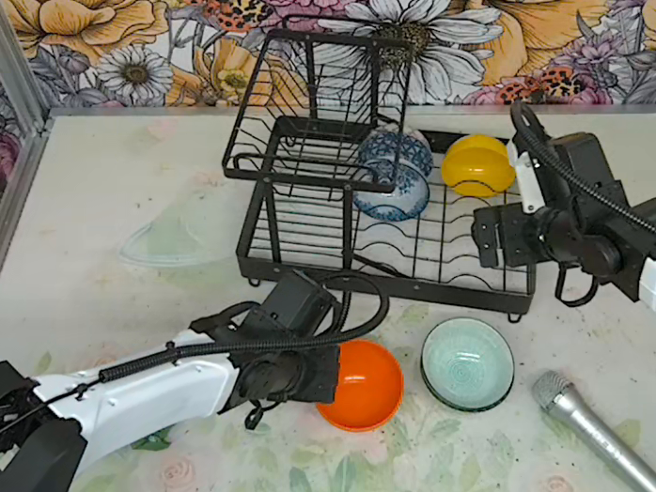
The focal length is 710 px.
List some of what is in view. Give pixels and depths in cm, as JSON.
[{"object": "silver microphone", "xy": [554, 389], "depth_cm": 87.4}]
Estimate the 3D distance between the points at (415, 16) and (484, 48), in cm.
13.6
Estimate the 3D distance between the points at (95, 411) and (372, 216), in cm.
63.4
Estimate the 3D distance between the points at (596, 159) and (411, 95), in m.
0.640
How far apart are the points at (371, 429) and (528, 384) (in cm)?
21.7
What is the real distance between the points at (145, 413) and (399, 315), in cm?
50.3
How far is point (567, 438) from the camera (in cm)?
87.7
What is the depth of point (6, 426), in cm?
49.9
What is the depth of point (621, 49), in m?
1.189
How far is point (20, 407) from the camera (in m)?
0.490
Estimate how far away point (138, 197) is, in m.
1.122
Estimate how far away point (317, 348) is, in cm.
81.1
